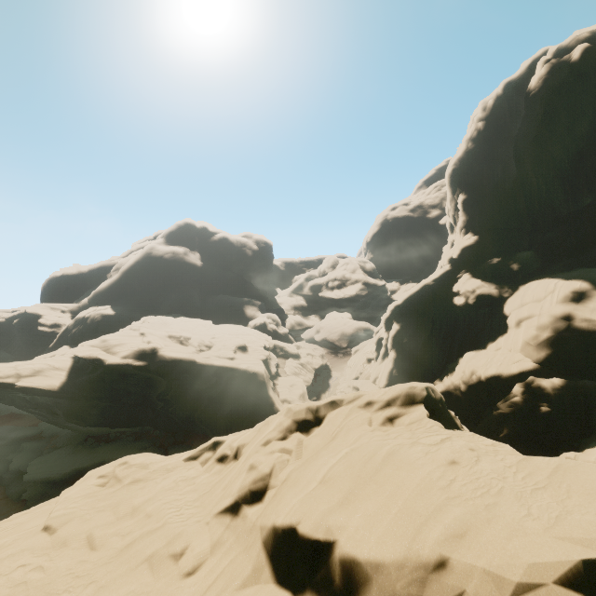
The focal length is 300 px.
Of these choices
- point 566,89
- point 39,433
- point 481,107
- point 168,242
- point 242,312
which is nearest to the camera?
point 566,89

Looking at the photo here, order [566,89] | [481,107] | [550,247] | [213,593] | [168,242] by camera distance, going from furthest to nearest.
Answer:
[168,242] > [481,107] > [550,247] > [566,89] > [213,593]

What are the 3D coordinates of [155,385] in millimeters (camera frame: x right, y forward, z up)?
(-17853, 37219, -10875)

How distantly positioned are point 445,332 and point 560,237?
15.3 metres

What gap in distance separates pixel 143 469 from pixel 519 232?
1657 inches

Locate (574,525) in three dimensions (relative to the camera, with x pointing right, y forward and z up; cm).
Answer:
(479, 517, -395)

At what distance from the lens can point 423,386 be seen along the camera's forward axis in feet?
38.8

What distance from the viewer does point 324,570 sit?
6766 mm

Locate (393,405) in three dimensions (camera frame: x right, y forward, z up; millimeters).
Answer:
(3736, 11664, -4210)

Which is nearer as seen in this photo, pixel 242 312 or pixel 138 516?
pixel 138 516

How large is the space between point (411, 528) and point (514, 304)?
29552 millimetres

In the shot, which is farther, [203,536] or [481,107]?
[481,107]

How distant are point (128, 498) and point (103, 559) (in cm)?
218

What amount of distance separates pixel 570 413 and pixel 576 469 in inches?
874

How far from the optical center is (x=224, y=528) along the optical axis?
31.6 feet

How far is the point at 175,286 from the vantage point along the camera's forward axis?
236 ft

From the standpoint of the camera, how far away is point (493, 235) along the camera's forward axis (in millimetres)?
35688

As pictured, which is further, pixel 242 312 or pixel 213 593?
pixel 242 312

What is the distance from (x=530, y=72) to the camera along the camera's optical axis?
3197 cm

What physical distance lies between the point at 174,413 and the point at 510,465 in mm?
37289

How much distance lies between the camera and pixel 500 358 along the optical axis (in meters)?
26.8

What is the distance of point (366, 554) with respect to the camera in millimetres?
6266

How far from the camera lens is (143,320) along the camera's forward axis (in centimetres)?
4997
